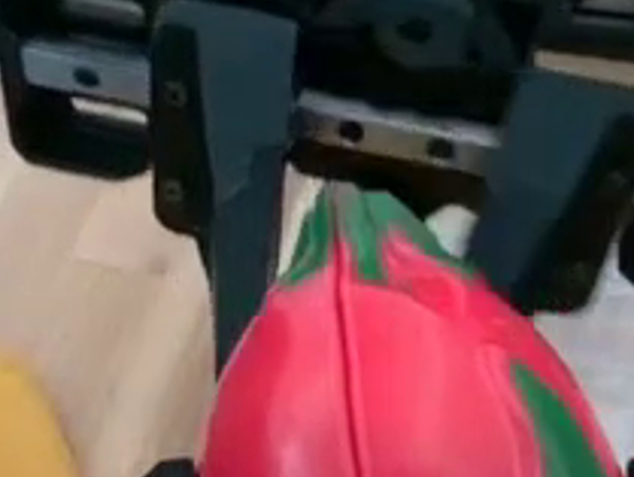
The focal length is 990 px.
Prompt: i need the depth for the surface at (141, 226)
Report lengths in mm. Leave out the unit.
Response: 460

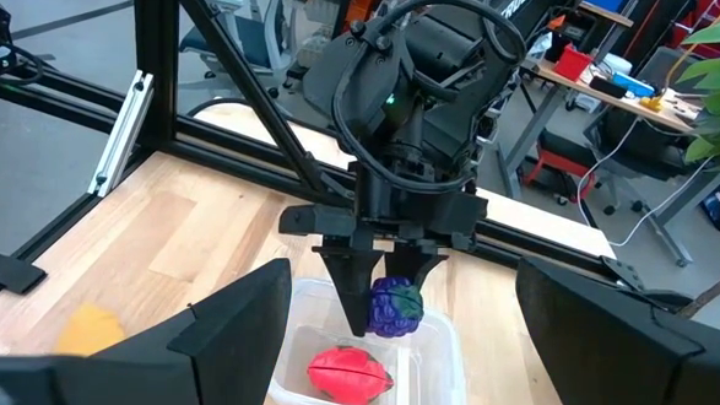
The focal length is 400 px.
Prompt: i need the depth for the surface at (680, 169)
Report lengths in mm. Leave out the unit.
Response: 2484

